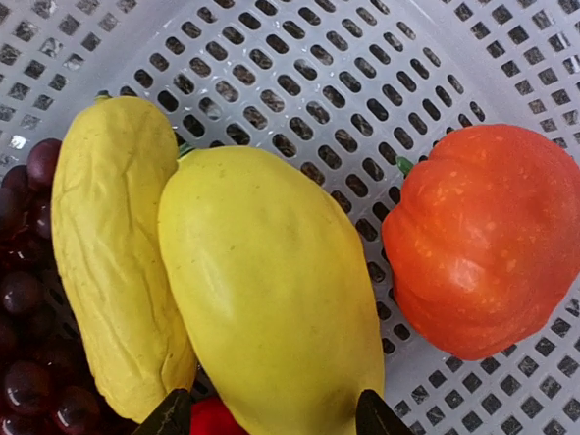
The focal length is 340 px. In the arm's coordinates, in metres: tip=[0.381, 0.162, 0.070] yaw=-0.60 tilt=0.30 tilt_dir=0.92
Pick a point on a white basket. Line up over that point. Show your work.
White basket: pixel (342, 85)
Where the gripper would land: (273, 407)
Gap right in the picture ~ 0.029 m
Gap up in the picture ~ 0.107 m
Picture right, in the arm's axes = (cos(yaw), sin(yaw)) = (cos(-0.60), sin(-0.60)) = (0.825, -0.565)
Picture up, in the arm's axes = (-sin(yaw), cos(yaw)) = (0.565, 0.825)
Move = gap right * picture right + gap up * picture up = 0.029 * (0.825, -0.565) + 0.107 * (0.565, 0.825) = (0.084, 0.072) m
Target = tip + move = (0.381, 0.162) + (0.084, 0.072) = (0.465, 0.234) m
Distance to move = sqrt(0.084**2 + 0.072**2) = 0.111 m
Lined up before the move (within 0.02 m)? 0.111 >= 0.02, so no
